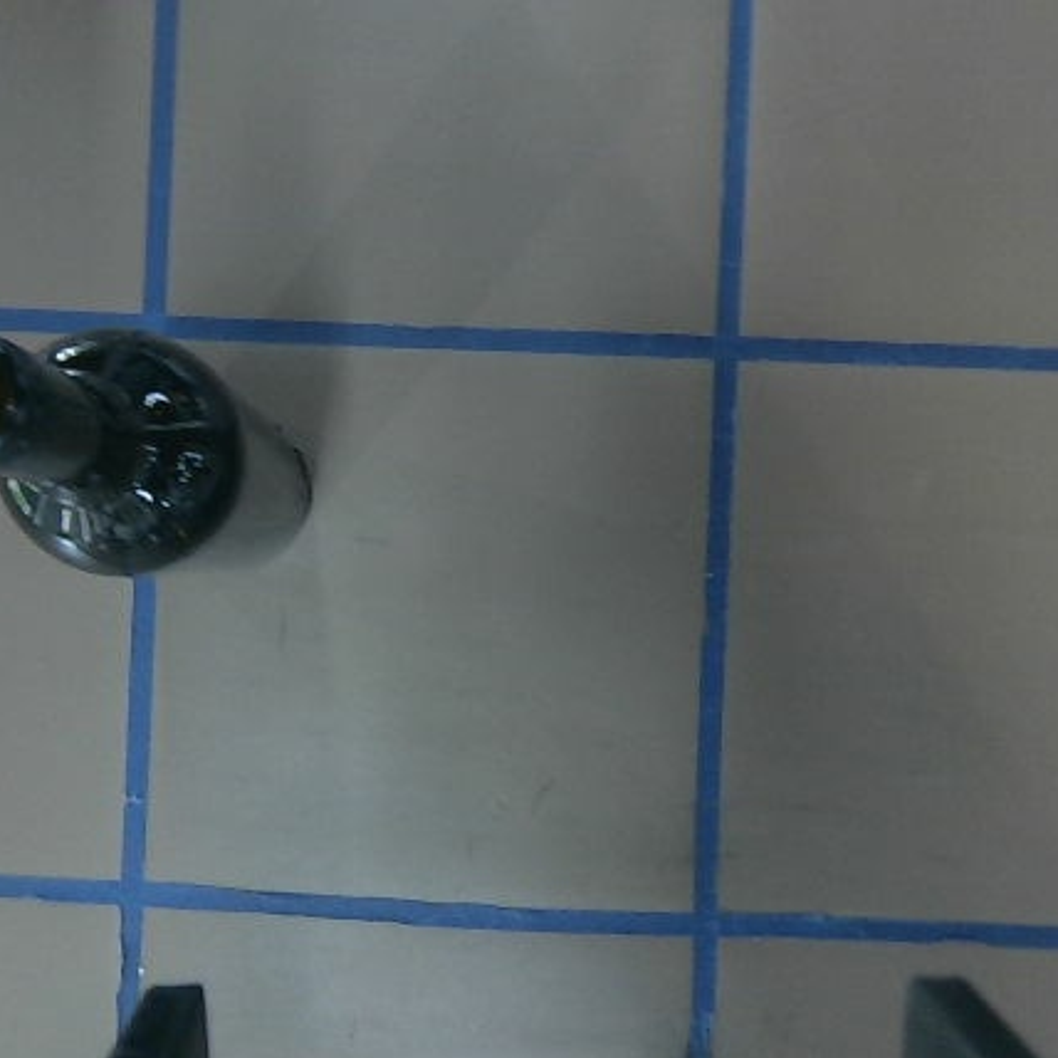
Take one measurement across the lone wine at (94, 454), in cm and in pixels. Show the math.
Actual size ≈ 7.1 cm
Edges: (25, 536), (186, 348)
Apparent size = √((186 − 25)² + (536 − 348)²) = 248 px
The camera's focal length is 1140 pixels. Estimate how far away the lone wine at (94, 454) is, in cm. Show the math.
Depth = focal length × actual size / apparent size = 1140 × 7.1 / 248 = 32.6 cm
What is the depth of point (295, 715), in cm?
48.3
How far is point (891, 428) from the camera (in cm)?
47.6
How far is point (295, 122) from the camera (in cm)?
48.0
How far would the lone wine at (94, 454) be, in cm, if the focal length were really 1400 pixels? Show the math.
Depth = focal length × actual size / apparent size = 1400 × 7.1 / 248 = 40.1 cm
